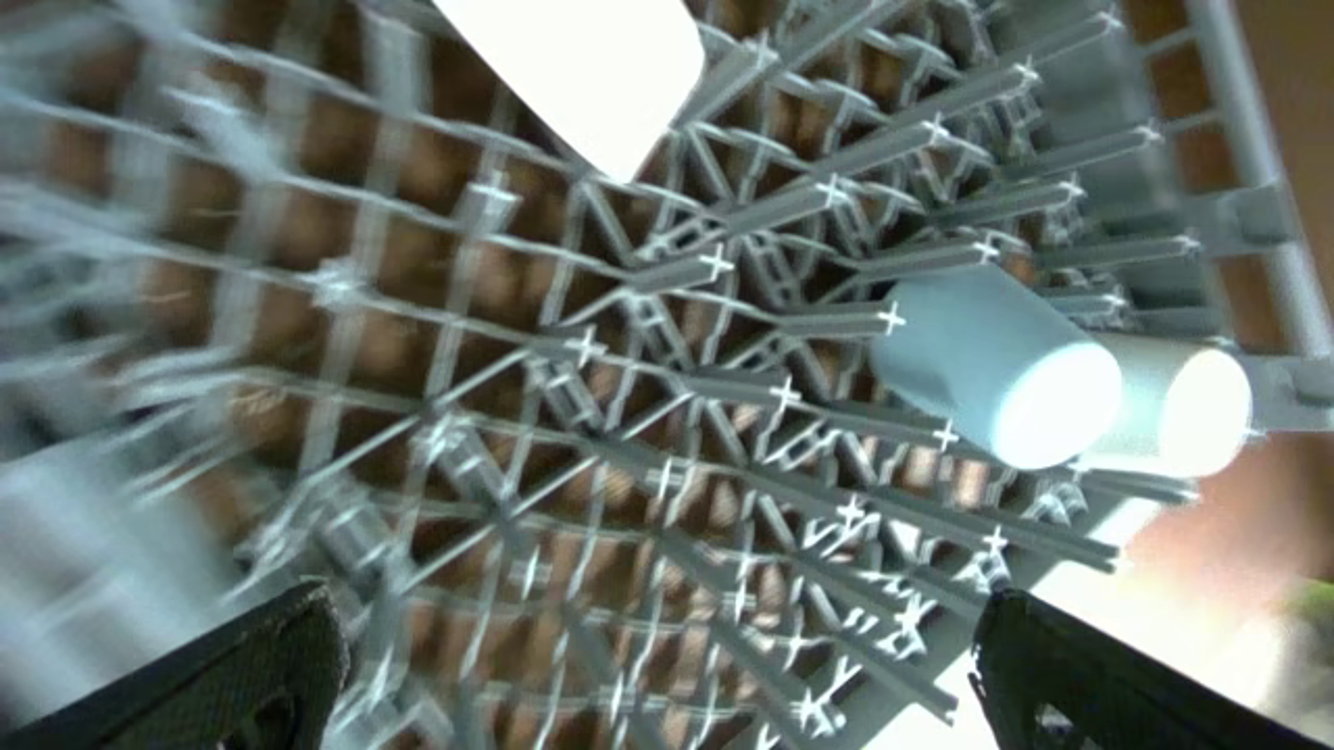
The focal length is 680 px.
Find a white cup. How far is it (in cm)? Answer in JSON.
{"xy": [1195, 409], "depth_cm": 28.9}
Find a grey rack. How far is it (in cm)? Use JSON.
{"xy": [624, 417], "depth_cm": 30.6}
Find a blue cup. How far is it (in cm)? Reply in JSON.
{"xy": [980, 373], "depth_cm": 26.9}
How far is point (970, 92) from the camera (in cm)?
30.0
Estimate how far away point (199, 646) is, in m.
0.071
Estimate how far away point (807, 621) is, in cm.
34.6
